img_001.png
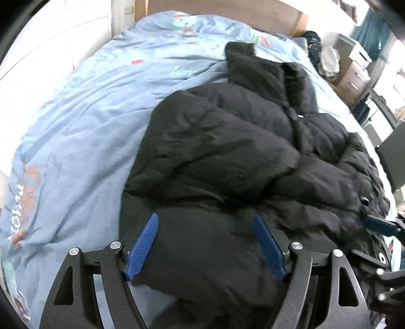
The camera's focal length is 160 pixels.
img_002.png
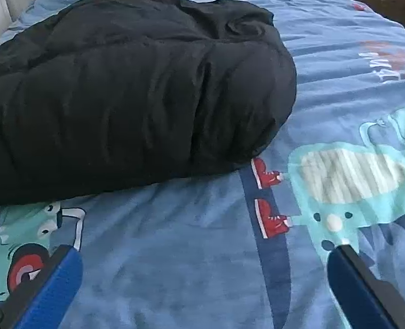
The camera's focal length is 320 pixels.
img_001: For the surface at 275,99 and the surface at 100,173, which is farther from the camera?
the surface at 275,99
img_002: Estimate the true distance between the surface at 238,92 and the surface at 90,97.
16.6 cm
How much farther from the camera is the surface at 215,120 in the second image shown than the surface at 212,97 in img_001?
13.1 cm
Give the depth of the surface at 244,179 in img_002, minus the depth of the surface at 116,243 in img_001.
30.5 cm
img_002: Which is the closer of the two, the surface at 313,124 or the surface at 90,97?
the surface at 90,97
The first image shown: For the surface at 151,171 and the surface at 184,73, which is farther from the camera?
the surface at 184,73
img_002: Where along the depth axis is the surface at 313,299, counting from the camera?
26.1 cm
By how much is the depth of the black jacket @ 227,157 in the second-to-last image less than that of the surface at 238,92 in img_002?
19.9 cm
